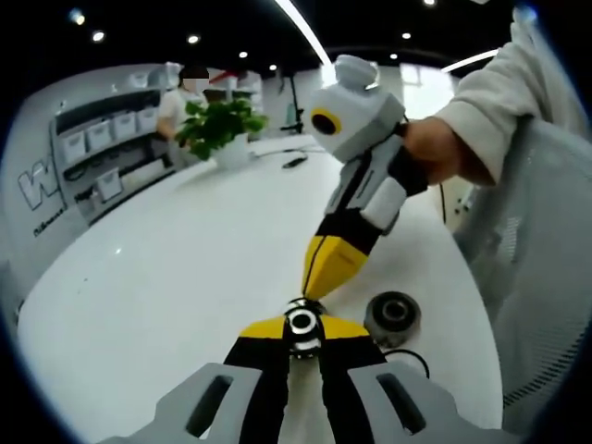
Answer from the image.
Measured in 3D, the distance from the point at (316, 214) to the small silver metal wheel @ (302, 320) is 18.9cm.
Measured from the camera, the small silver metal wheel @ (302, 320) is 12.8cm away.
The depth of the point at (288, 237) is 25.0cm.
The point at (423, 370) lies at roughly 8.7cm from the camera.
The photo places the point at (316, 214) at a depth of 29.5cm.
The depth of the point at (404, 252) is 19.5cm.
